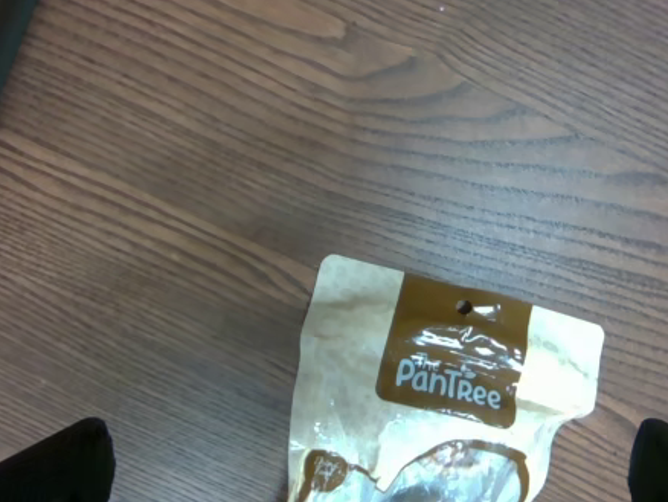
[request] Distance between end-effector fingertips and the tan pouch? Tell me briefly.
[reply] 0.155 m.
